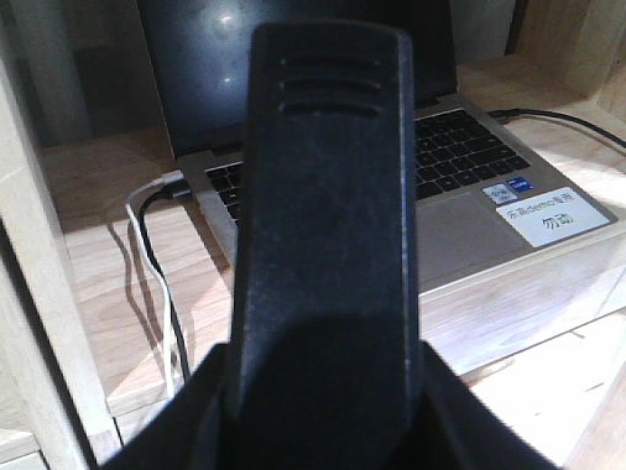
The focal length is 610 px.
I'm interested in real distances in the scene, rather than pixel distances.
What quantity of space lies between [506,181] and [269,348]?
484mm

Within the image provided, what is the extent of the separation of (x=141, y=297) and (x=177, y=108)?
0.182m

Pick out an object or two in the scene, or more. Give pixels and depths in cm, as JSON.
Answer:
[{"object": "stapler", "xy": [329, 207], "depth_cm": 10.5}, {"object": "laptop", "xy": [470, 225], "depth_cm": 49.7}]

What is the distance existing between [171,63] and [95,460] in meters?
0.317

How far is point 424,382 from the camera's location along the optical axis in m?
0.102

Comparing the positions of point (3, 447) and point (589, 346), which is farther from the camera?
point (589, 346)

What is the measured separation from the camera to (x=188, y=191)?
52.3 cm

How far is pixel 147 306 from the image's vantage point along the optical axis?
1.438ft

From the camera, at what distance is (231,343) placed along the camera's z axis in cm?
10.0

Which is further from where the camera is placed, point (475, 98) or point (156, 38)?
point (475, 98)

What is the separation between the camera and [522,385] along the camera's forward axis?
647mm

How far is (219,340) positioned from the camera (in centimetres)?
41.8

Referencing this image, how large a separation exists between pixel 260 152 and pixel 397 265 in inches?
1.24

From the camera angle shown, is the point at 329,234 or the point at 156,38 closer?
the point at 329,234

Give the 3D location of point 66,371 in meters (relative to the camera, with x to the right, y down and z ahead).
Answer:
(-0.138, 0.077, 0.344)

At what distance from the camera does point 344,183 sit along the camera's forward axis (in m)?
0.107

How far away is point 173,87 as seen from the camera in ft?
1.730

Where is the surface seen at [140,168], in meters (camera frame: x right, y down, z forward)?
(-0.159, -0.061, 0.560)
